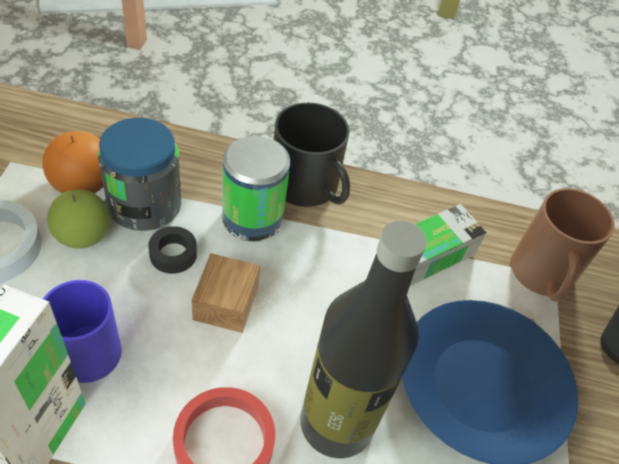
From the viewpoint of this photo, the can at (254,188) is 0.717 m away.
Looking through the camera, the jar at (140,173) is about 0.711 m away.
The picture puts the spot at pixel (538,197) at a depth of 2.111 m.
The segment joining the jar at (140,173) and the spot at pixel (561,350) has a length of 0.492 m.
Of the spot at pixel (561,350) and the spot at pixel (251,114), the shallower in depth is the spot at pixel (561,350).
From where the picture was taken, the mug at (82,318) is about 0.684 m away.
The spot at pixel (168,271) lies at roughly 0.751 m from the camera.
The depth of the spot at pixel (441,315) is 0.737 m.
